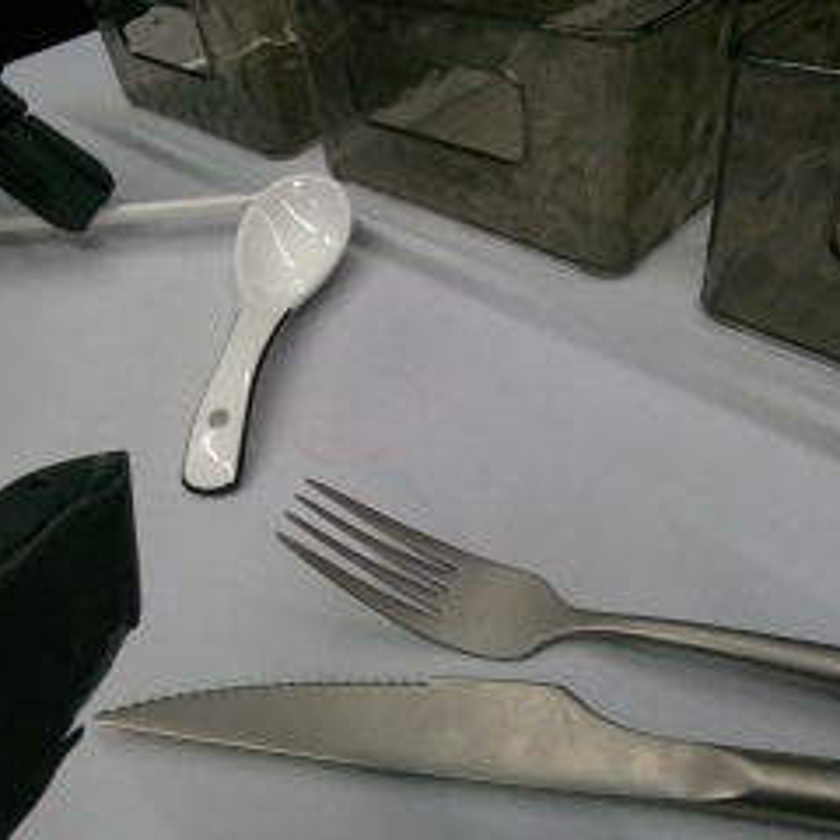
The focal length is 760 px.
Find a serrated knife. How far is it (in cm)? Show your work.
Position in the image: (453, 726)
Edges: (570, 791), (581, 705)
Size in the image = √((581 − 570)² + (791 − 705)²) = 87 px
Physical size ≈ 1.6 cm
Depth = focal length × physical size / size in the image = 760 × 1.6 / 87 = 14.0 cm
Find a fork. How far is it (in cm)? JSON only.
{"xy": [477, 603], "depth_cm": 16.7}
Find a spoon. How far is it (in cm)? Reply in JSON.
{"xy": [299, 215], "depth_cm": 27.2}
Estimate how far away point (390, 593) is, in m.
0.174
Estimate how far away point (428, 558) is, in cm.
17.8
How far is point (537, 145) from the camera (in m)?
0.235
